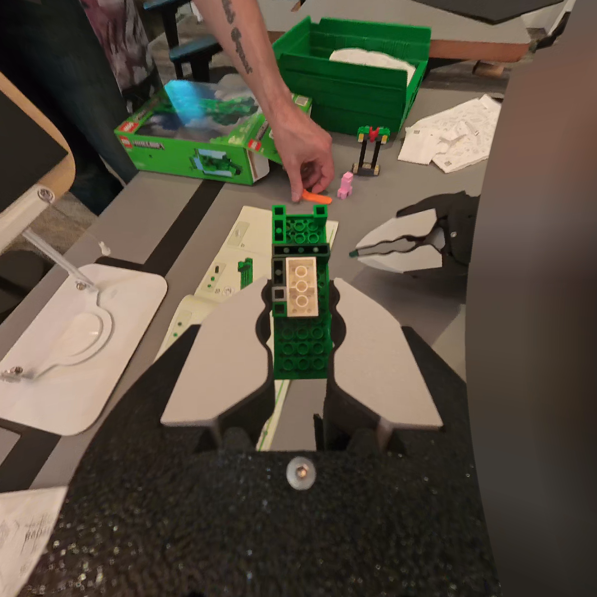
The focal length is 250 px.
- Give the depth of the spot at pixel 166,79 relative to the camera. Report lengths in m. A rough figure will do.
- 2.22 m.
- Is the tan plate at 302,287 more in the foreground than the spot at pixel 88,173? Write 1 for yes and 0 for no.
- 1
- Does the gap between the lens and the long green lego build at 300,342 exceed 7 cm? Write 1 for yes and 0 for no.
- 1
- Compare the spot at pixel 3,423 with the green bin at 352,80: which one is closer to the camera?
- The spot at pixel 3,423.
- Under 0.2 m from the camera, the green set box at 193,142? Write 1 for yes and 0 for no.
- 0
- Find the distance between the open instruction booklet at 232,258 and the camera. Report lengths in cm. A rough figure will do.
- 41 cm.
